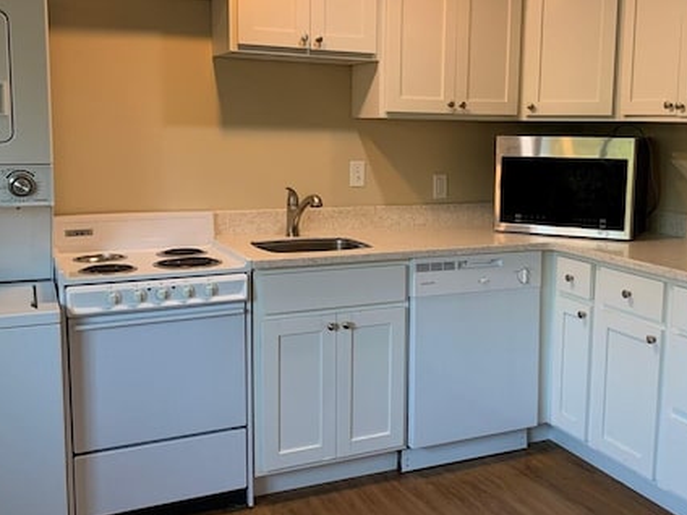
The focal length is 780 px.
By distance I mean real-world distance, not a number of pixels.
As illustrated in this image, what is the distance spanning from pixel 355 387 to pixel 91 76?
1545mm

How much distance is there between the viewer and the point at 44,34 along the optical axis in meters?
2.52

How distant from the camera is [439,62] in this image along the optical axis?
10.5ft

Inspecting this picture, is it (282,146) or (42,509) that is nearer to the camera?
(42,509)

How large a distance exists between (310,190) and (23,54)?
1.32 meters

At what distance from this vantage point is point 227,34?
2.95 m

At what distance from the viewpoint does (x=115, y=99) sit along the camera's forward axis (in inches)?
121

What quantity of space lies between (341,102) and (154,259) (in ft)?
3.62

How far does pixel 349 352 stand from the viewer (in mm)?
2908

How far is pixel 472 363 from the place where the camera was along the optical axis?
310cm

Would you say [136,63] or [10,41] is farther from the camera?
[136,63]

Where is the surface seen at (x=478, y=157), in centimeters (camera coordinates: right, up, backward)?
(66, 49, -376)

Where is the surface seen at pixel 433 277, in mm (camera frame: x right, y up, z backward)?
(346, -77, -2979)

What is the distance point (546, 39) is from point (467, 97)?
1.41ft

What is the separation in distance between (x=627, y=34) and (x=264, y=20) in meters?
1.47

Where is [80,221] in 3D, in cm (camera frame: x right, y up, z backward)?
(-99, 14, -302)

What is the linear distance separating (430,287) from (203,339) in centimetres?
87

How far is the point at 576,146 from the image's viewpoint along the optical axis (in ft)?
10.5

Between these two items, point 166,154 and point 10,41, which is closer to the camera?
point 10,41

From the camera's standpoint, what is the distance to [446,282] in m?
3.00

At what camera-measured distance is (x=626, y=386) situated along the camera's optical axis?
2.82 m
